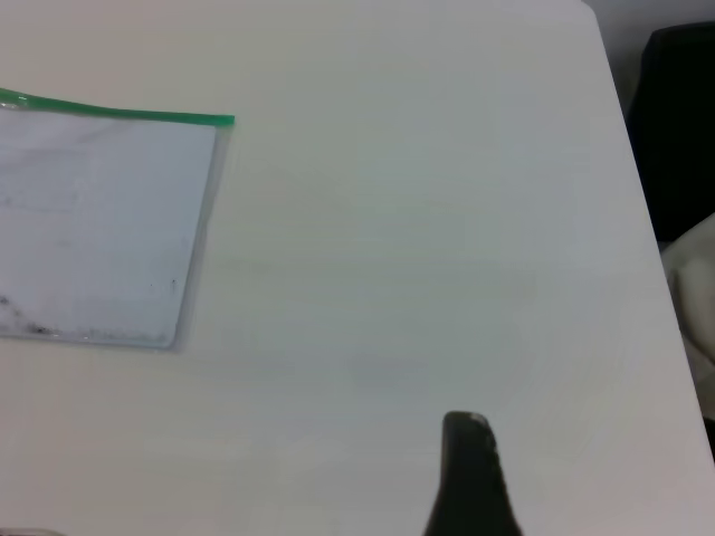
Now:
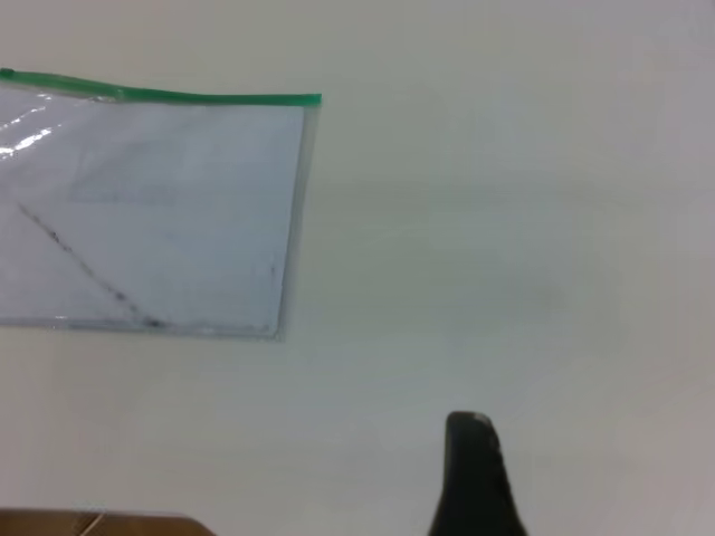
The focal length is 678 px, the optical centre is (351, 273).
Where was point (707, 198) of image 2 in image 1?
[594, 234]
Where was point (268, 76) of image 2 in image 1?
[181, 96]
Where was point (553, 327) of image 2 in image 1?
[451, 346]
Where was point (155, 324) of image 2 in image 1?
[41, 330]
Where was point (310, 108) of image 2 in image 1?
[222, 129]
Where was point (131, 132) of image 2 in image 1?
[31, 138]
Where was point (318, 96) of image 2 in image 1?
[232, 118]
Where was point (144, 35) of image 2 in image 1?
[55, 48]
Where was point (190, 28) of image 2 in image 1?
[104, 46]
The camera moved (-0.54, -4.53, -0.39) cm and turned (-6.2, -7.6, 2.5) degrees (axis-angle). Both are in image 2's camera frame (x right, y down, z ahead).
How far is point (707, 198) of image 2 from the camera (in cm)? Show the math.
In image 1: (594, 234)
Lens distortion: small
With the camera's turn undone = (594, 234) rotated by (6.2, 7.6, -2.5) degrees = (702, 141)
Disparity in y = 141 − 198 = -57 px
Pixels from centre = 141 − 273 = -132 px
Depth = (focal length × move down − pixels from centre × move ahead) ÷ disparity = (678 × (-4.53) − (-132) × (-0.39)) ÷ (-57) = (-3071.34 − 51.48) ÷ (-57) = -3122.82 ÷ (-57) = 54.8 cm
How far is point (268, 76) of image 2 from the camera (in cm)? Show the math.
In image 1: (181, 96)
Lens distortion: small
With the camera's turn undone = (181, 96) rotated by (6.2, 7.6, -2.5) degrees = (261, 26)
Disparity in y = 26 − 76 = -50 px
Pixels from centre = 26 − 273 = -247 px
Depth = (focal length × move down − pixels from centre × move ahead) ÷ disparity = (678 × (-4.53) − (-247) × (-0.39)) ÷ (-50) = (-3071.34 − 96.33) ÷ (-50) = -3167.67 ÷ (-50) = 63.4 cm
